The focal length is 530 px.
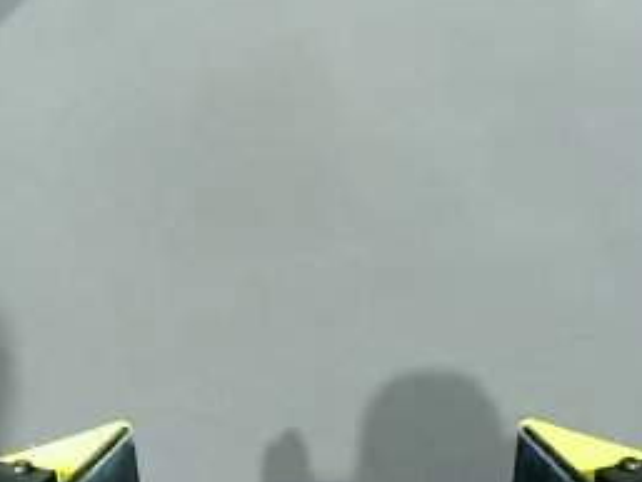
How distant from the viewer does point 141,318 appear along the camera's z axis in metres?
0.287

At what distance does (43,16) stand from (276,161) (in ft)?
0.982

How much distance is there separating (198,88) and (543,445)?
0.330m

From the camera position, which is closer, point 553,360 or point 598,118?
point 553,360

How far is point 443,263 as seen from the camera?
0.292 m

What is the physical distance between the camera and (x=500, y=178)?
315 mm

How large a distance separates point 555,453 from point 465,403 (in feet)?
0.556

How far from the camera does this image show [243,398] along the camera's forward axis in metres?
0.265

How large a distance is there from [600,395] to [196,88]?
32.8 cm

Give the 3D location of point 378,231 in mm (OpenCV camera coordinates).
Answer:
(33, -6, 303)

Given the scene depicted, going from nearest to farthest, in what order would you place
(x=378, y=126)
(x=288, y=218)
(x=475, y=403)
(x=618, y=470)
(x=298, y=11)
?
(x=618, y=470), (x=475, y=403), (x=288, y=218), (x=378, y=126), (x=298, y=11)

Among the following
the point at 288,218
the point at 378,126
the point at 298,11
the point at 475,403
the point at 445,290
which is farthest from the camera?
the point at 298,11

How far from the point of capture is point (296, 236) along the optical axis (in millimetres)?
305

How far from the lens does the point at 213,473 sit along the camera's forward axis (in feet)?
0.812

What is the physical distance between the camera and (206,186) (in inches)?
12.72

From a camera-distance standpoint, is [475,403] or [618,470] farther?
[475,403]

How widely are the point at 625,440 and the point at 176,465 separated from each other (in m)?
0.241

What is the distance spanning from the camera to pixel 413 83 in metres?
0.352

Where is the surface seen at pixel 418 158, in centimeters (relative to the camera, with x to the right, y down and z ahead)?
(6.0, -5.1, 32.4)

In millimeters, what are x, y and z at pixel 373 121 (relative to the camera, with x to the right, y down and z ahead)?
(34, -78, 339)

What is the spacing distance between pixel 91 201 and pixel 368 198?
0.178 m

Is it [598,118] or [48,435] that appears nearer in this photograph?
[48,435]

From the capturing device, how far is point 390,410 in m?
0.258
